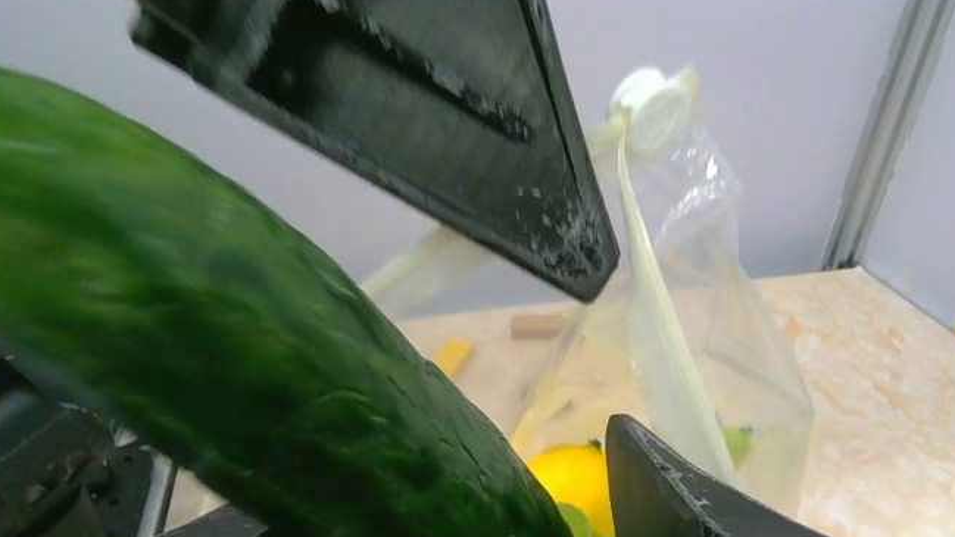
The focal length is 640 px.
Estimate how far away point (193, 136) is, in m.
0.539
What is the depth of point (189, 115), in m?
0.529
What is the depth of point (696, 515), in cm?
8.8
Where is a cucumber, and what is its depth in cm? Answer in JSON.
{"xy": [144, 281], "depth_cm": 5.6}
